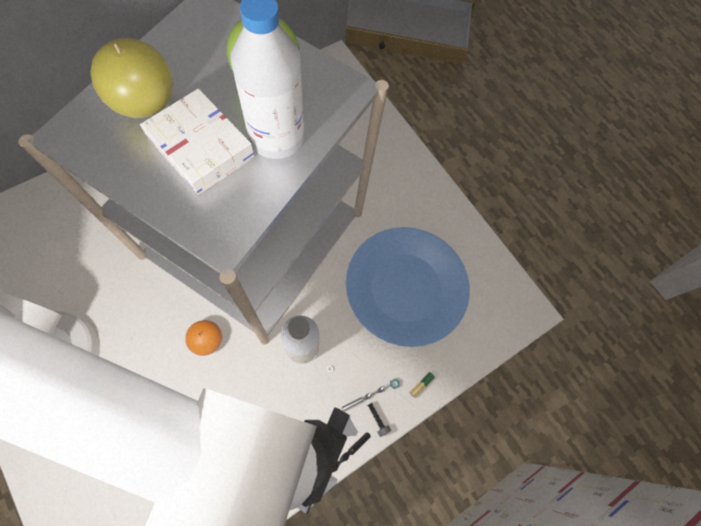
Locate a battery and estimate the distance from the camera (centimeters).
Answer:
(421,385), 77.6 centimeters

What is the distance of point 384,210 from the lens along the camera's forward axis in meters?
0.900

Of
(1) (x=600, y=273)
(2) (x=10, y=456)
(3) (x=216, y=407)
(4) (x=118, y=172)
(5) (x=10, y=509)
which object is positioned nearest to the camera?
(3) (x=216, y=407)

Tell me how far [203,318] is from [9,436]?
1.590 feet

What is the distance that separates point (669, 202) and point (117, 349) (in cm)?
199.2

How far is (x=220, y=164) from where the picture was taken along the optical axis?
0.477m

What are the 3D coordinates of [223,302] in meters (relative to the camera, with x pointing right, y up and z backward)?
(-0.223, -0.069, -0.804)

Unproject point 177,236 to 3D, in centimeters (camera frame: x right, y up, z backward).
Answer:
(-18.0, 2.8, -47.5)

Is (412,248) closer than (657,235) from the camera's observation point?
Yes

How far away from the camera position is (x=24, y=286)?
801mm

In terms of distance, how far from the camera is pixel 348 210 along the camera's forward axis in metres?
0.882

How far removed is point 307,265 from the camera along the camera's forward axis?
838mm

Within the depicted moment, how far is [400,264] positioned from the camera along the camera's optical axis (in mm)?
859

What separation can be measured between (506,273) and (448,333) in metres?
0.178

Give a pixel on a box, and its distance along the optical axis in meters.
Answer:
(198, 141), 0.483 meters

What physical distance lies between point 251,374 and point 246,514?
1.519 ft

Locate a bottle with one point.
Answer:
[268,81]

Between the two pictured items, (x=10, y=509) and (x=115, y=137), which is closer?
(x=115, y=137)

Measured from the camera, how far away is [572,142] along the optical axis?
1.875 meters

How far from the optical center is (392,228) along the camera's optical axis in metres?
0.862
